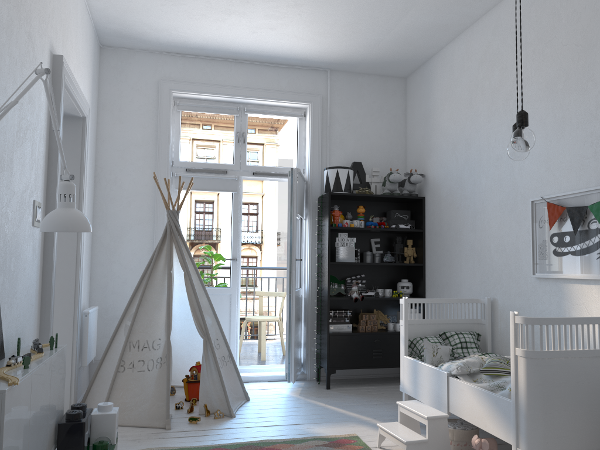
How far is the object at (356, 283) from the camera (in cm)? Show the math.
Opposite edges: (345, 286), (365, 283)
True span ≈ 18.6 cm
Span in the image = √((365 − 345)² + (286 − 283)²) = 20 px
Focal length ≈ 520 px
Depth = focal length × true span ÷ span in the image = 520 × 18.6 ÷ 20 = 483.6 cm
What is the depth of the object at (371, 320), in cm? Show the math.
Opposite edges: (358, 320), (389, 320)
True span ≈ 28.5 cm
Span in the image = 389 − 358 = 31 px
Depth = focal length × true span ÷ span in the image = 520 × 28.5 ÷ 31 = 478.1 cm
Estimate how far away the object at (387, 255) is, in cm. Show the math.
Opposite edges: (373, 257), (403, 257)
True span ≈ 27.6 cm
Span in the image = 403 − 373 = 30 px
Depth = focal length × true span ÷ span in the image = 520 × 27.6 ÷ 30 = 478.4 cm
